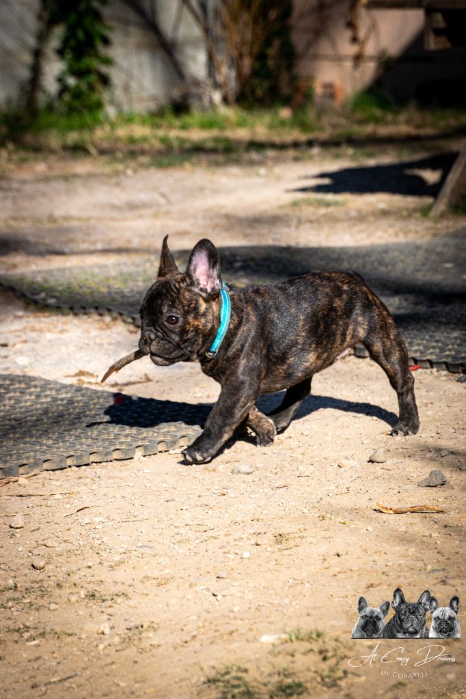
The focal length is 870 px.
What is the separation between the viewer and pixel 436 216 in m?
8.60

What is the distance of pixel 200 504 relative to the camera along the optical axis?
371 centimetres

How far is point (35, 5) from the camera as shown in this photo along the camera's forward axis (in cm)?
1438

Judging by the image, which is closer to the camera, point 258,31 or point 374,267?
point 374,267

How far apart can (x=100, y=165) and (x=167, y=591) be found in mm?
9476

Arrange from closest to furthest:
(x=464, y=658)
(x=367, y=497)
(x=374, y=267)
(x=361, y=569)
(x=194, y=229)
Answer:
(x=464, y=658), (x=361, y=569), (x=367, y=497), (x=374, y=267), (x=194, y=229)

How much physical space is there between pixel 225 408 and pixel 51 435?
1045 mm

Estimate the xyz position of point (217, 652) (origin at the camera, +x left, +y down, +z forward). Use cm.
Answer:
(5, 93, 267)

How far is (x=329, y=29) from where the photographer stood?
1576 centimetres

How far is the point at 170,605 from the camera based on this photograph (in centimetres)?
297

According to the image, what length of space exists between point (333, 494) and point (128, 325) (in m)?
2.78

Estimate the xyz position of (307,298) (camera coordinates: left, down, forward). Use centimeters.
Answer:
(-35, -24, 416)

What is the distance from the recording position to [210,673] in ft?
8.44

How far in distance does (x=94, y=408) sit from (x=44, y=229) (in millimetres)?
4577

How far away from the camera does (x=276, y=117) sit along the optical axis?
581 inches

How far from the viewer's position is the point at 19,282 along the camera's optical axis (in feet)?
22.7

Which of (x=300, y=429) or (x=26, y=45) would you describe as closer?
(x=300, y=429)

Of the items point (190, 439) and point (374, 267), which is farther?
point (374, 267)

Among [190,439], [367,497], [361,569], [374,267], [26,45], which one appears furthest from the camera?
[26,45]

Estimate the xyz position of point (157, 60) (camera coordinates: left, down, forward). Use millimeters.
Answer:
(1321, -5063, 15211)

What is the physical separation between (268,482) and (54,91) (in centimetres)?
1254

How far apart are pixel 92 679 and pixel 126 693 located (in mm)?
141

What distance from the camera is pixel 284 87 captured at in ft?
53.0
